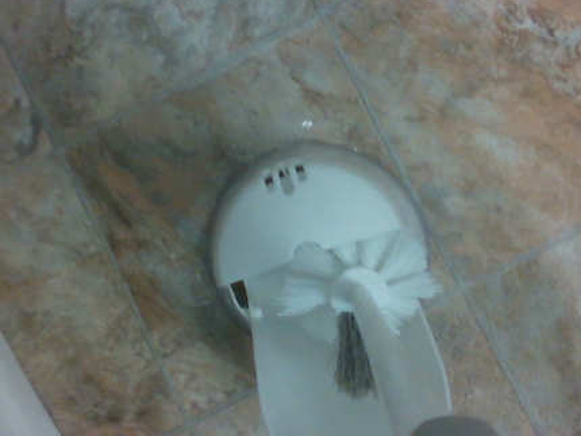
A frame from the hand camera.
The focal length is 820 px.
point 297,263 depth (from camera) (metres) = 0.361
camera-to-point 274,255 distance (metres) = 0.354
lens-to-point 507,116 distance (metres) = 0.511
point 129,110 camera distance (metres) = 0.526
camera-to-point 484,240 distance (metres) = 0.515
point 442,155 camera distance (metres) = 0.515
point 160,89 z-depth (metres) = 0.525
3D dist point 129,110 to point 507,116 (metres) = 0.239
